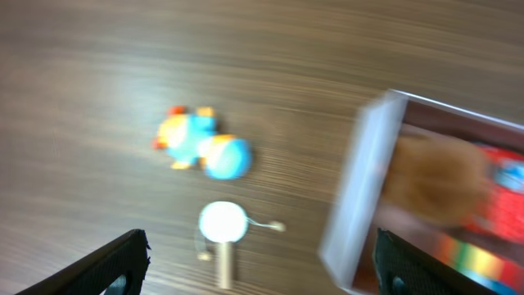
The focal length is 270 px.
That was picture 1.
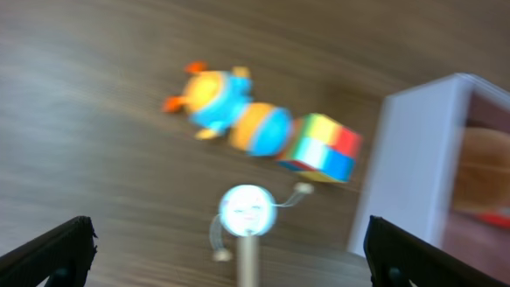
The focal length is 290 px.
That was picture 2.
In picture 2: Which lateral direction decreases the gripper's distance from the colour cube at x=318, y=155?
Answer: Right
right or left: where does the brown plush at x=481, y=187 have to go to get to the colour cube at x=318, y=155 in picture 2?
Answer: Left
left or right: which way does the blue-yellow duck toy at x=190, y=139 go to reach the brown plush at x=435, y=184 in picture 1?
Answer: Right
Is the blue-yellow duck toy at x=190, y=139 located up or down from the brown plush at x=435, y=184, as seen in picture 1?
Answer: Up
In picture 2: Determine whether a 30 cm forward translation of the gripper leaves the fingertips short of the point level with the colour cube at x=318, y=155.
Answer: No
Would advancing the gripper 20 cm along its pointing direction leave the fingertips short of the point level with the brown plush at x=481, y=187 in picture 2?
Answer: No
